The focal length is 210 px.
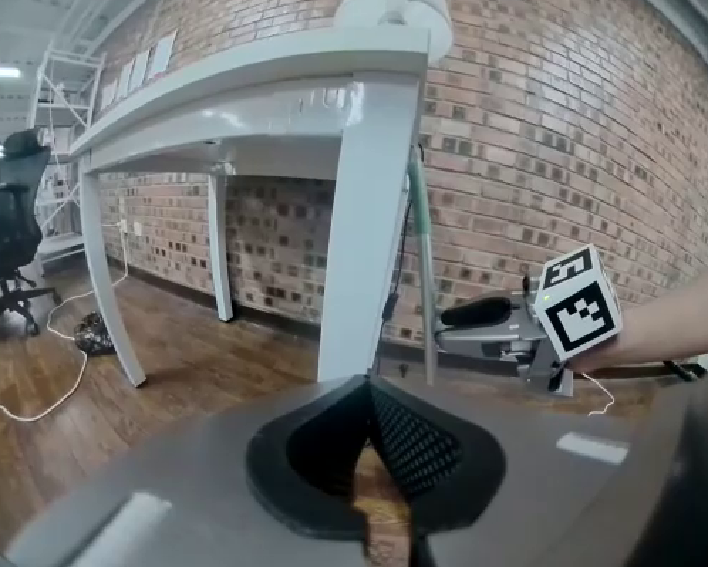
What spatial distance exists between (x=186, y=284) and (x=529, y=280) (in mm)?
1432

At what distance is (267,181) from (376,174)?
77.9 cm

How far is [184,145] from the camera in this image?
7.42 inches

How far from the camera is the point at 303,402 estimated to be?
0.248ft

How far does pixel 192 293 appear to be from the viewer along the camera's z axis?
3.470ft

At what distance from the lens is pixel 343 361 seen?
20.6cm

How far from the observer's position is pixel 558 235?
59.0cm

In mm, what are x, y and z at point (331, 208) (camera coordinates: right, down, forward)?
(-81, -272, 744)

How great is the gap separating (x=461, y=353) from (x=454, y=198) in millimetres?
595

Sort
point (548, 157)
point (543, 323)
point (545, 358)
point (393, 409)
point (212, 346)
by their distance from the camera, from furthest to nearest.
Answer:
point (212, 346) → point (548, 157) → point (545, 358) → point (543, 323) → point (393, 409)

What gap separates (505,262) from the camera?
674 mm

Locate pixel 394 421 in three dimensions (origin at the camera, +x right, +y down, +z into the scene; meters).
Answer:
(0.016, 0.058, 0.080)

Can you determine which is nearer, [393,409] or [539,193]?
[393,409]

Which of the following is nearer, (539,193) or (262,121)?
(262,121)

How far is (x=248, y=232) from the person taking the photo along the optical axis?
2.795 feet

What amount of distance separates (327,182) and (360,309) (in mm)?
663

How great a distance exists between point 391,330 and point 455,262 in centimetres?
37.2

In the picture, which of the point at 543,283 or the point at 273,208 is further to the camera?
the point at 273,208

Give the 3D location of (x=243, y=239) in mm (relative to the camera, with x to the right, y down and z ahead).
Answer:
(-481, -188, 868)

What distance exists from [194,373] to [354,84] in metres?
0.931

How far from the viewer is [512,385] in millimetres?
762

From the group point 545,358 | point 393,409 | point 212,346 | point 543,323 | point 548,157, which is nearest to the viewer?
point 393,409

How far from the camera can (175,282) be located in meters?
1.076
